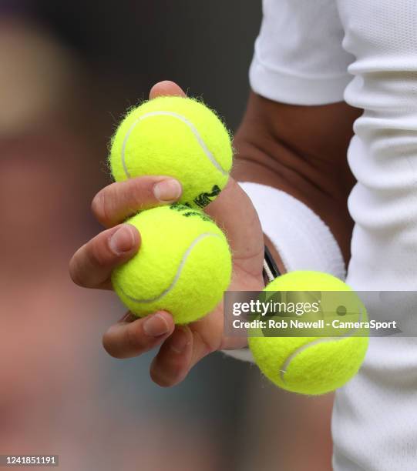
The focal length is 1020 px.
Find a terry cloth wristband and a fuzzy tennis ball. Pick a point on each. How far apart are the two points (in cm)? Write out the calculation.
Terry cloth wristband: at (293, 237), depth ≈ 64.0 cm
Fuzzy tennis ball: at (174, 147), depth ≈ 51.5 cm
Gap across the image ≈ 8.4 cm
Depth gap = 64.0 - 51.5 = 12.5 cm
Total distance = √(gap across the image² + depth gap²) = √(8.4² + 12.5²) = 15.1 cm
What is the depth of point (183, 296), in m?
0.493
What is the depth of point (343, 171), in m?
0.707
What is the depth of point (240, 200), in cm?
56.9
